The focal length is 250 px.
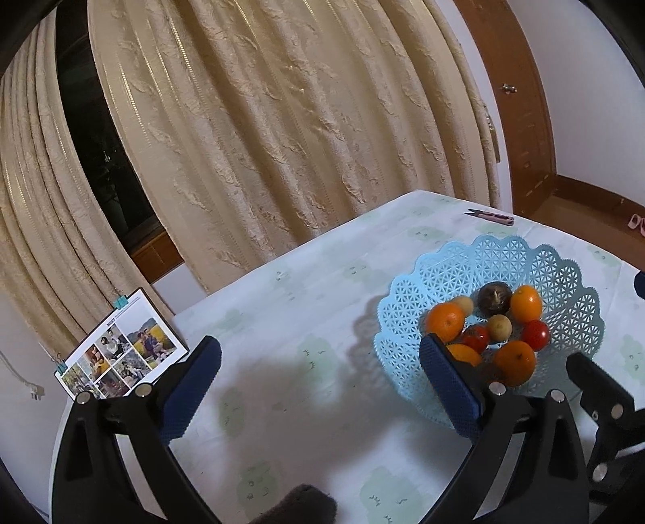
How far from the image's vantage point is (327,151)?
62.6cm

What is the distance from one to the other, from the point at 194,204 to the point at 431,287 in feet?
2.010

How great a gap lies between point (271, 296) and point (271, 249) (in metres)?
0.245

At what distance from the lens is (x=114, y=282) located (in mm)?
519

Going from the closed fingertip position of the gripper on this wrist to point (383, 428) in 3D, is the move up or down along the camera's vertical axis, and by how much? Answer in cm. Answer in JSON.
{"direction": "down", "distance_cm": 10.4}

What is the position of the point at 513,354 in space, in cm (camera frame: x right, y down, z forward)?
(14.9, 6.8, 13.9)

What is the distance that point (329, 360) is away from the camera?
26.4 cm

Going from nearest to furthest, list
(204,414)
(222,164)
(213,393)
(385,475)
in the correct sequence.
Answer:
(385,475) < (204,414) < (213,393) < (222,164)

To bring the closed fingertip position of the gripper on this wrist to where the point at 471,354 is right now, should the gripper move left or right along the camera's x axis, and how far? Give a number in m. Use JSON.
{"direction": "right", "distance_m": 0.122}

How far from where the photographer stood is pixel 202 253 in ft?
2.100

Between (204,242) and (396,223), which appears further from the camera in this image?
(204,242)

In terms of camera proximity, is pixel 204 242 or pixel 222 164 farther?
pixel 204 242

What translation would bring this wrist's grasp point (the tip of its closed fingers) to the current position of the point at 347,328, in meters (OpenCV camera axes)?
(0.033, 0.041, 0.163)

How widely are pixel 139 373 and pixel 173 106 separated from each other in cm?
60.1

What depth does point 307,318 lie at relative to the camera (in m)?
0.338

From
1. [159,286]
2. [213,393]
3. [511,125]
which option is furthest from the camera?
[511,125]

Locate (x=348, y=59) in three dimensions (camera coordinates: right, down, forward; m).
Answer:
(0.087, -0.633, 0.563)

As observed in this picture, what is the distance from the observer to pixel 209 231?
642mm

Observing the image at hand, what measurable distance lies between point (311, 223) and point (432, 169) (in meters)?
0.489

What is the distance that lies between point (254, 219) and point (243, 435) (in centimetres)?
49.1

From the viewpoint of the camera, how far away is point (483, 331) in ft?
0.587

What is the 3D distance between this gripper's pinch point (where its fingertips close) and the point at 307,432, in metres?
0.139

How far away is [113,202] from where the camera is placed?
69.3cm

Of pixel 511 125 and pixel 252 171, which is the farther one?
pixel 511 125

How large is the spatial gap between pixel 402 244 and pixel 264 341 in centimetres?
26.5

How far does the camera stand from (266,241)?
0.627m

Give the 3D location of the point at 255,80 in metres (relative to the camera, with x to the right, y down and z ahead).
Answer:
(-0.183, -0.528, 0.542)
